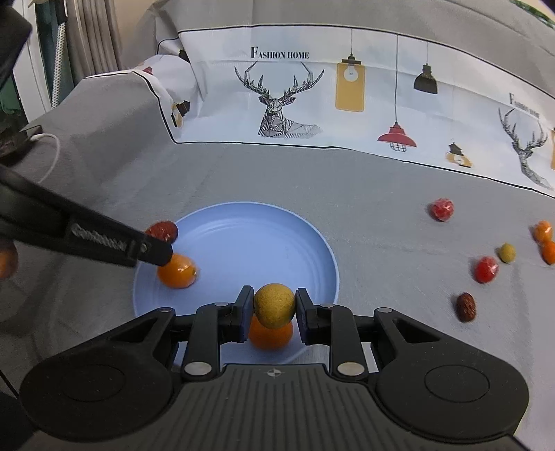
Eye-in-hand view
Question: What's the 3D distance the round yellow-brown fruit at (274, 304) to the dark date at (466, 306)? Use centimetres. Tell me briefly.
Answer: About 21.6 cm apart.

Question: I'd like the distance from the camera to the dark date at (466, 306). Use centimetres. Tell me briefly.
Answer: It's 20.7 cm away.

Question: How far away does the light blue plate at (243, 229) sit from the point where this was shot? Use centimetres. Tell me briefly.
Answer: That's 29.7 cm.

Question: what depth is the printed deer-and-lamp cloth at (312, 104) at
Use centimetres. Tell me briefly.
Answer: The printed deer-and-lamp cloth at (312, 104) sits about 48.8 cm away.

